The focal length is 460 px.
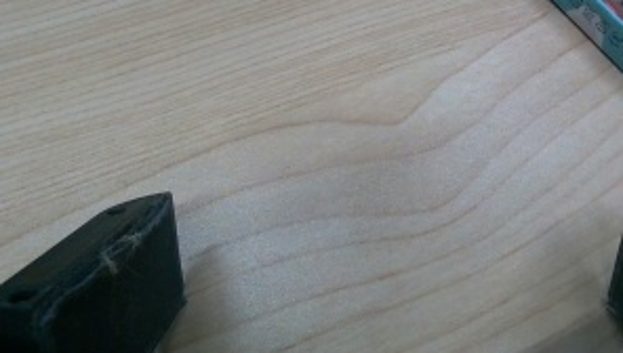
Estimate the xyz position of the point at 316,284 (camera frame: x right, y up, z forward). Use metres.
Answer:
(0.001, -0.023, 0.097)

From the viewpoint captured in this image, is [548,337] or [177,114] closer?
[548,337]

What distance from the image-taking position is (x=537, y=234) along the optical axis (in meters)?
0.10

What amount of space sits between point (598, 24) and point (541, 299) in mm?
78

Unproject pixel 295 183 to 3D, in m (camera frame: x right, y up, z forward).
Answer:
(-0.003, -0.002, 0.108)

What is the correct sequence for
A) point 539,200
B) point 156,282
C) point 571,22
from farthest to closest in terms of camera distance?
point 571,22 > point 539,200 > point 156,282

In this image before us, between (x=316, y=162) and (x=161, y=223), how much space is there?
1.66 inches

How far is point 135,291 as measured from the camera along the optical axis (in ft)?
0.24

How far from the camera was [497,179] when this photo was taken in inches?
4.10

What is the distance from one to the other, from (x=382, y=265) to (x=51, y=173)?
0.08m

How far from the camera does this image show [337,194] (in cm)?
10.6

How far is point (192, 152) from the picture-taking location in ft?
0.38

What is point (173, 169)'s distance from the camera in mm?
113

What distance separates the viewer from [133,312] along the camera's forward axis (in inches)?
2.84

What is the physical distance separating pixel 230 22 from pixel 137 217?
0.248 feet

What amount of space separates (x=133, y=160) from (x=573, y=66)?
0.12 m

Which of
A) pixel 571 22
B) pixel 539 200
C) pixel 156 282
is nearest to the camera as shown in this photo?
pixel 156 282

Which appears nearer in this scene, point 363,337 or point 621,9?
point 363,337

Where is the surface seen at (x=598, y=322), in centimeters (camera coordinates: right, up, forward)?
(5.9, -3.0, 8.8)

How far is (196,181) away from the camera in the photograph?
0.11 metres

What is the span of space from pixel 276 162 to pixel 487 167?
50 mm

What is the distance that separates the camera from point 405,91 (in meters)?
0.12
